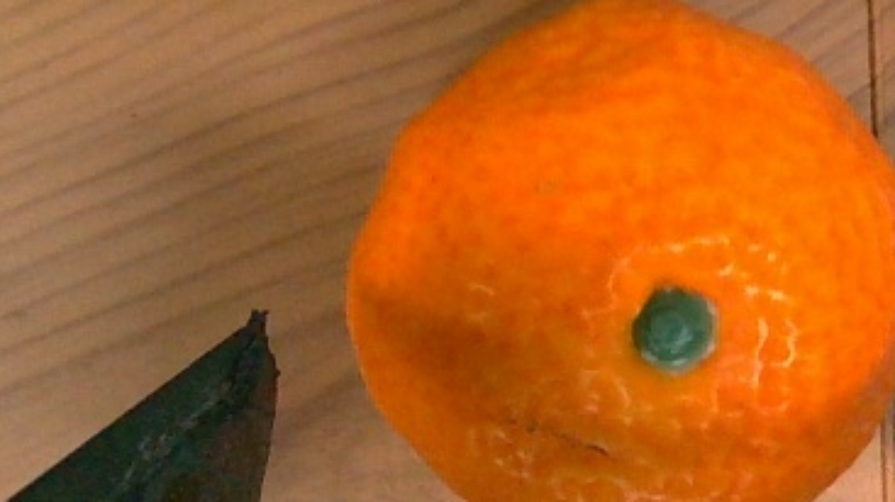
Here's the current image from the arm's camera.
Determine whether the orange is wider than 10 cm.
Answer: no
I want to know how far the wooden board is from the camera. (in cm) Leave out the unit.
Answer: 16.2
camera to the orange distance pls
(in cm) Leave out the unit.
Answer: 10.0
